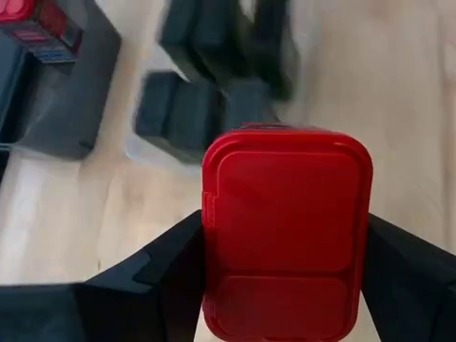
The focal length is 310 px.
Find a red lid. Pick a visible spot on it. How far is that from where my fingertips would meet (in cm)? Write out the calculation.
Where the fingertips would meet: at (277, 227), depth ≈ 11.0 cm
Red lid: at (287, 177), depth ≈ 8.0 cm
Forward = object depth - fingertip depth = 8.0 - 11.0 = -3.0 cm
Right of the fingertips ≈ 0.0 cm
Down from the fingertips ≈ -1.8 cm
Distance = √(forward² + right² + down²) = √((-3.0)² + 0.0² + (-1.8)²) = 3.5 cm
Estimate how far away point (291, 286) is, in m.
0.086
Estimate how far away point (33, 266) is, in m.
0.340
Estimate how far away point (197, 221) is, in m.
0.096
